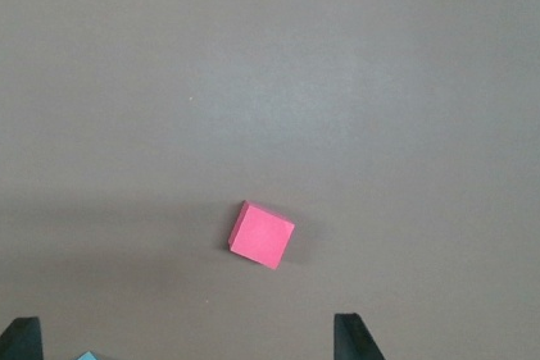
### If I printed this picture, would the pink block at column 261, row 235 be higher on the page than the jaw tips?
yes

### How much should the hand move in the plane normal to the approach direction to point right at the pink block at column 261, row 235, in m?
right 0.060 / down 0.101

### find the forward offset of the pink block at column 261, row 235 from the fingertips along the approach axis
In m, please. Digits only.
0.415

